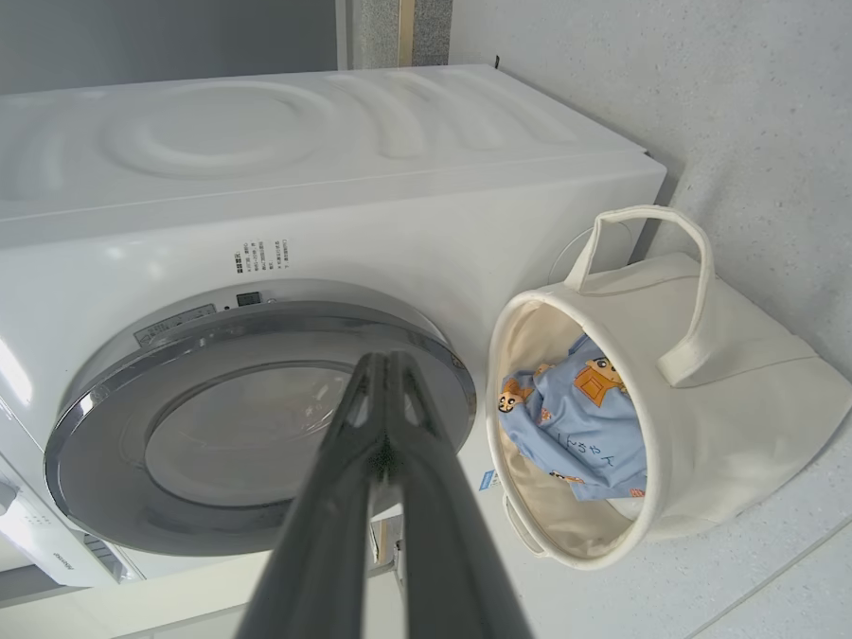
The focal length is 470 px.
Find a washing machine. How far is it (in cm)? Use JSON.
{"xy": [101, 277], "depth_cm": 41.2}
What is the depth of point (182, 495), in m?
0.632
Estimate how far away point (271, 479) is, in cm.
70.4
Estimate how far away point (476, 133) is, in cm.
57.2
